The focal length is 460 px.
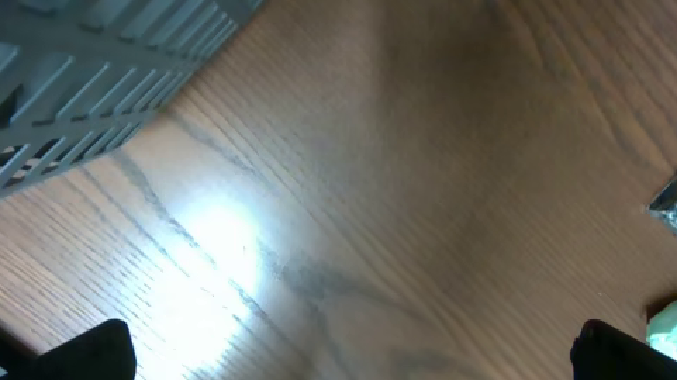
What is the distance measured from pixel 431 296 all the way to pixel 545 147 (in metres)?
0.129

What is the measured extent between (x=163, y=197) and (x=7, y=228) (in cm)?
10.6

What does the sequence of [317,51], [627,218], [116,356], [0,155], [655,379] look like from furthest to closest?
1. [627,218]
2. [317,51]
3. [0,155]
4. [116,356]
5. [655,379]

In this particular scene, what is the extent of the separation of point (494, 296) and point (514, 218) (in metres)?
0.057

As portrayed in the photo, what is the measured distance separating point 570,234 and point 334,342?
184 mm

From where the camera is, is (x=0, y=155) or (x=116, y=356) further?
(x=0, y=155)

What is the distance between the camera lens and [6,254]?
0.309 metres

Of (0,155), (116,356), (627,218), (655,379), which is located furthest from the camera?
(627,218)

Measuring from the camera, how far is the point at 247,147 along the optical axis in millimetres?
302

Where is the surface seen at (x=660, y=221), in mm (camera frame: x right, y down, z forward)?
(229, 23, 317)

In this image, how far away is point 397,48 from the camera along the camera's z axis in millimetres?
295

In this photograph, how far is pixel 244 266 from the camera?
12.37 inches

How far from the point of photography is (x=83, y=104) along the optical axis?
0.561 ft

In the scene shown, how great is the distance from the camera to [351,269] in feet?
1.040

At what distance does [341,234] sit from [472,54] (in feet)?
0.484

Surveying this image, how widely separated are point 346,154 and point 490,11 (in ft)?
0.430

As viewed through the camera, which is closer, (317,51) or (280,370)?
(317,51)

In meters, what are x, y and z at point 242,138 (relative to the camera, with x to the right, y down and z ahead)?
(-0.062, -0.034, 0.301)

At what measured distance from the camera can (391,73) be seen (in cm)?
29.7

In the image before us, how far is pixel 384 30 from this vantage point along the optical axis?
29.3 cm

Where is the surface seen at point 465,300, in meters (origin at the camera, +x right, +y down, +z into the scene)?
(0.090, 0.078, 0.323)

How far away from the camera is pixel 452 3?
0.955ft

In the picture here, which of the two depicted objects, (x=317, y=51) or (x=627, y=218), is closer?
(x=317, y=51)
